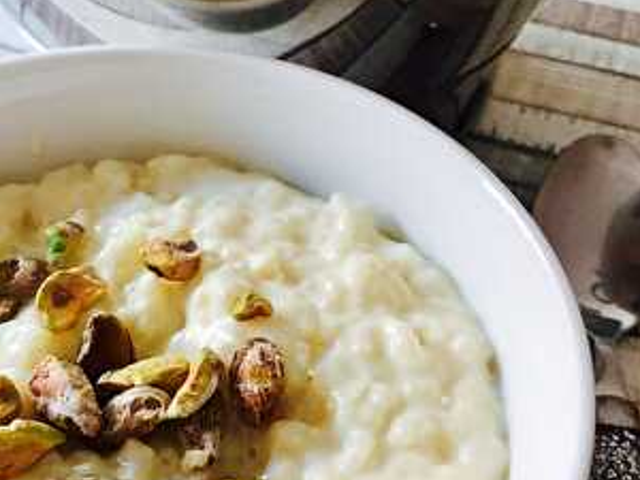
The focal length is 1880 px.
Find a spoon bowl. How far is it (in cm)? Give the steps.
Location: (609, 231)
Endpoints: (589, 137), (628, 331)
Apparent size = sqrt((628 - 589)^2 + (331 - 137)^2) = 198 px
True size ≈ 4.2 cm
Depth = focal length * true size / apparent size = 1880 * 4.2 / 198 = 39.9 cm
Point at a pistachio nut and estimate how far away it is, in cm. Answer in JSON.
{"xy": [9, 451], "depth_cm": 29.4}
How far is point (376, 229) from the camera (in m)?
0.351
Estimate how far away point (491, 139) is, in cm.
42.5
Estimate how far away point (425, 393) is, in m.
0.310
